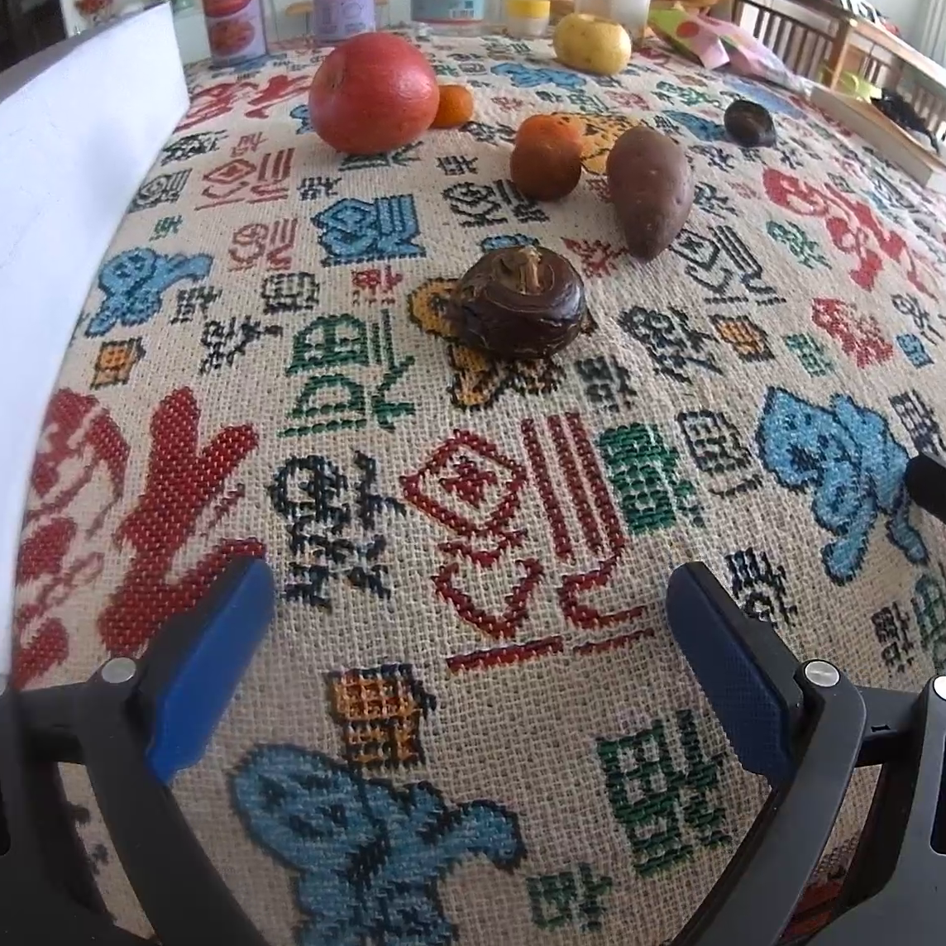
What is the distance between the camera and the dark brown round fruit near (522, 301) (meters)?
In this image, the depth of the dark brown round fruit near (522, 301) is roughly 0.138 meters.
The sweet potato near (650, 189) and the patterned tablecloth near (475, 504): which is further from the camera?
As for the sweet potato near (650, 189) and the patterned tablecloth near (475, 504), the farther away is the sweet potato.
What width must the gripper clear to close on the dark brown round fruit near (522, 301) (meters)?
The width across the dark brown round fruit near (522, 301) works out to 0.042 meters.
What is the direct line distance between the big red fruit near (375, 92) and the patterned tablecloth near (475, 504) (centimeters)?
The direct distance between the big red fruit near (375, 92) and the patterned tablecloth near (475, 504) works out to 18.4 centimeters.
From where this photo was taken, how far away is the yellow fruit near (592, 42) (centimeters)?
The yellow fruit near (592, 42) is at a depth of 31.9 centimeters.
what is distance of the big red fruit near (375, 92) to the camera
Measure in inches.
The big red fruit near (375, 92) is at a depth of 7.5 inches.
